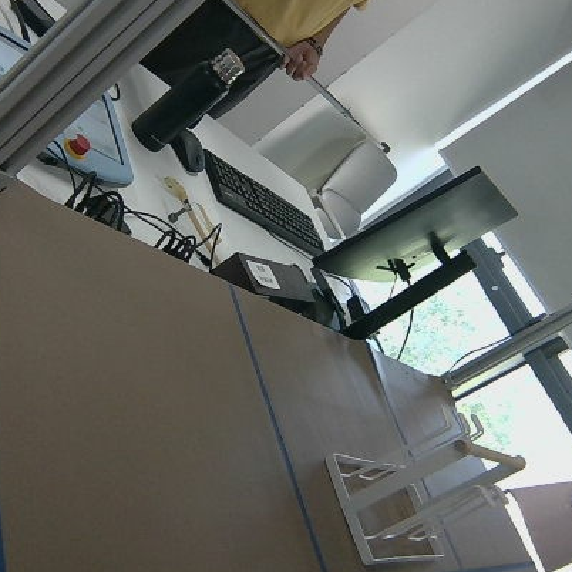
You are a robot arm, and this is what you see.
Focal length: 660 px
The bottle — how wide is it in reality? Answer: about 0.069 m
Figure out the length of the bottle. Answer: about 0.232 m
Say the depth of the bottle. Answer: about 1.168 m
